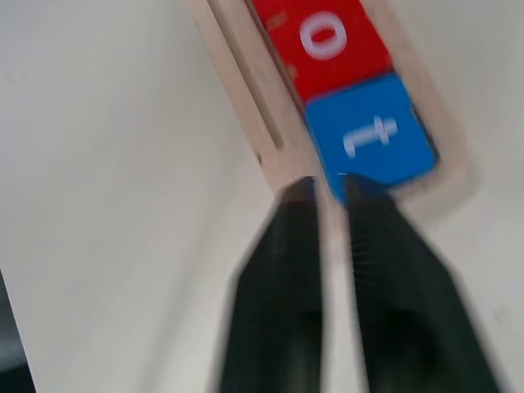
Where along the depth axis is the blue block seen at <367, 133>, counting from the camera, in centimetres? about 11.1 centimetres
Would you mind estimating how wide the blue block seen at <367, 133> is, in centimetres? about 3.0 centimetres
